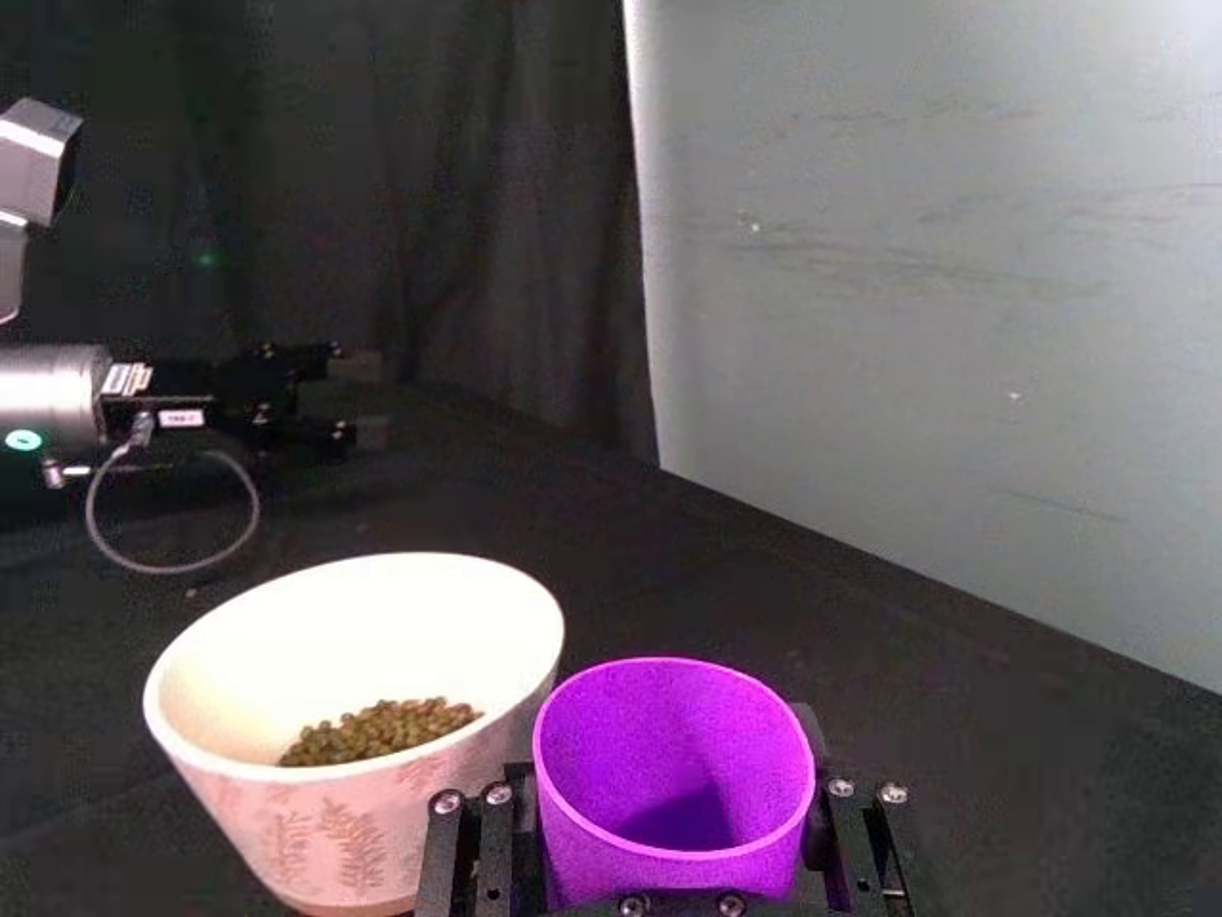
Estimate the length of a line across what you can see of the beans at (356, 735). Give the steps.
Actual size ~ 7.3 cm
Edge pixels: (282, 757), (467, 704)
Size in pixels = sqrt((467 - 282)**2 + (757 - 704)**2) = 192 px
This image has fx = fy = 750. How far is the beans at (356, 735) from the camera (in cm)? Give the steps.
Depth = focal length * actual size / size in pixels = 750 * 7.3 / 192 = 28.5 cm
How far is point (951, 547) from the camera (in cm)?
74.5
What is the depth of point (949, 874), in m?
0.272
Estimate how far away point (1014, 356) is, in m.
0.656
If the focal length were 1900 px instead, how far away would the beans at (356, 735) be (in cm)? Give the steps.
Depth = focal length * actual size / size in pixels = 1900 * 7.3 / 192 = 72.2 cm
